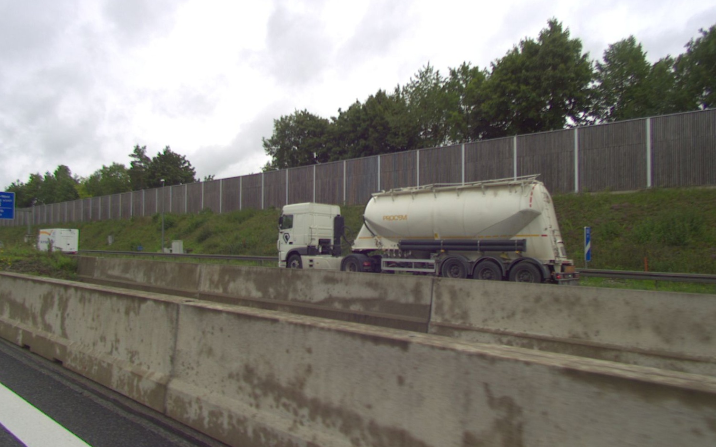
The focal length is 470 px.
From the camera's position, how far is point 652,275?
19083 mm

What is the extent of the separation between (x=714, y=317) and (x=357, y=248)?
60.6 ft

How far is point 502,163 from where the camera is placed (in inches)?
1369

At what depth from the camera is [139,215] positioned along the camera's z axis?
7017 centimetres

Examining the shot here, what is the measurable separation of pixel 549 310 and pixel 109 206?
83374 mm

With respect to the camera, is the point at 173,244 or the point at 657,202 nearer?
the point at 657,202

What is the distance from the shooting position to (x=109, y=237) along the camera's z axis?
202ft

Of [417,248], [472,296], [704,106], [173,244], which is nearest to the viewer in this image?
[472,296]

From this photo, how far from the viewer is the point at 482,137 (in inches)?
1577

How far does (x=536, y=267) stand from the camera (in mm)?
15976

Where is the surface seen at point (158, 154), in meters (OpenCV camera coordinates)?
(-29.65, -9.95, 69.04)

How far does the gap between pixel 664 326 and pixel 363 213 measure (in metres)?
18.3

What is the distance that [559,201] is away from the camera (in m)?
15.5

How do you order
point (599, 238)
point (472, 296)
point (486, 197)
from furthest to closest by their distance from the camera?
point (486, 197) > point (599, 238) > point (472, 296)

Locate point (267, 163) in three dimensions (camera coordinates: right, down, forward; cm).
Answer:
(-1087, -699, 5641)

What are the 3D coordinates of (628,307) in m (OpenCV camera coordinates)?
(3.00, 0.91, 5.43)

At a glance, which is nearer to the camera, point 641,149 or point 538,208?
point 538,208

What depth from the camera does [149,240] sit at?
55777mm

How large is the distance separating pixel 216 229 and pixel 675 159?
129 ft

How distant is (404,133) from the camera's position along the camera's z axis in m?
42.4

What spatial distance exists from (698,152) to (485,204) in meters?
18.5

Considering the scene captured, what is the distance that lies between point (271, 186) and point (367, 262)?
32.8 meters
